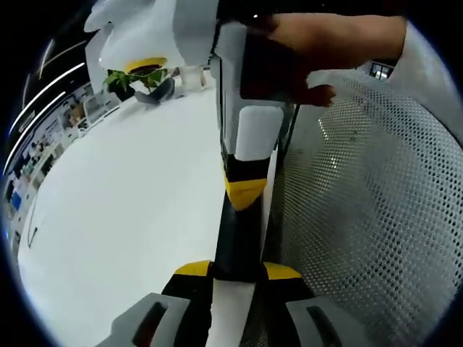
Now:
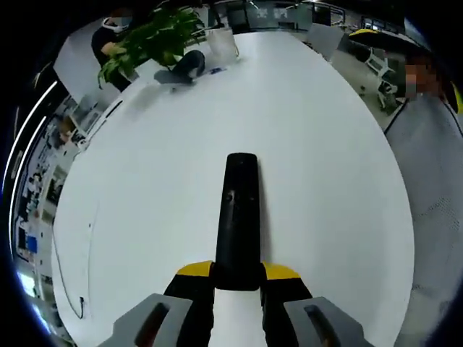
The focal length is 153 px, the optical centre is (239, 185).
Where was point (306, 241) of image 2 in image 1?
[127, 197]
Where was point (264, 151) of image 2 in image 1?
[148, 147]
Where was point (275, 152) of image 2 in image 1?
[153, 147]
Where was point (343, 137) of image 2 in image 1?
[212, 139]
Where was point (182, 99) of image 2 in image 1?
[145, 115]
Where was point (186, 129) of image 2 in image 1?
[130, 133]
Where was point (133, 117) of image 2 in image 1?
[117, 121]
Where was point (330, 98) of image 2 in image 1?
hidden
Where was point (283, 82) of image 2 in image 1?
[209, 105]
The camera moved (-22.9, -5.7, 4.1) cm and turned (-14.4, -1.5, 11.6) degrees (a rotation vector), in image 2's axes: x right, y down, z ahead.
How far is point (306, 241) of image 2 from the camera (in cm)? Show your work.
In image 1: (127, 197)
Lens distortion: too large to triangulate
Depth ~ 14.7 cm
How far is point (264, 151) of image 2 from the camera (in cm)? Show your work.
In image 1: (148, 147)
Lens distortion: too large to triangulate
Depth ~ 20.5 cm
